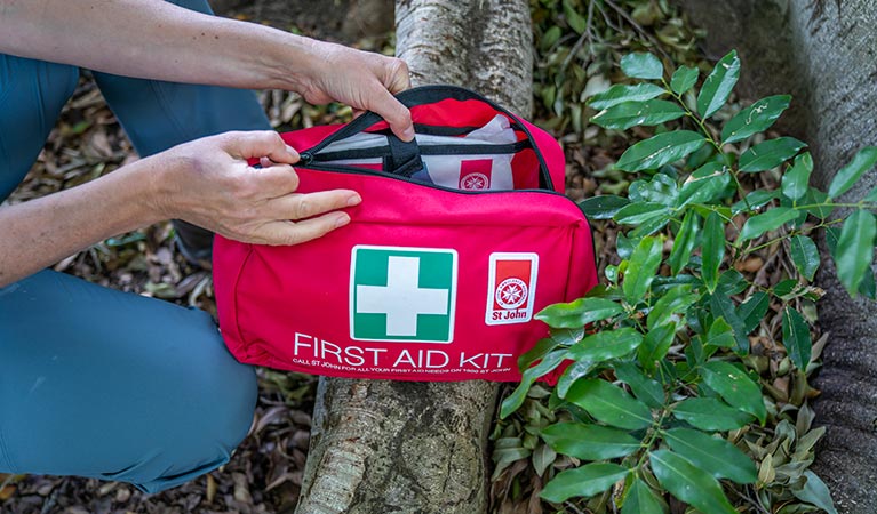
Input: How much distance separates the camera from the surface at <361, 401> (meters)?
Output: About 0.813 m.
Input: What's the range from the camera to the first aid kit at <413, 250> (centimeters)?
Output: About 73.9 cm.
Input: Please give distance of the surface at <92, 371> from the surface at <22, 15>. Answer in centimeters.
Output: About 26.9 cm.
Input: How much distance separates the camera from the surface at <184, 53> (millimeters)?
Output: About 790 mm.
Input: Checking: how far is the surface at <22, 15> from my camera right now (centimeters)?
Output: About 73.8 cm.
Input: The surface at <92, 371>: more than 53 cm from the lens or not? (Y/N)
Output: Y.
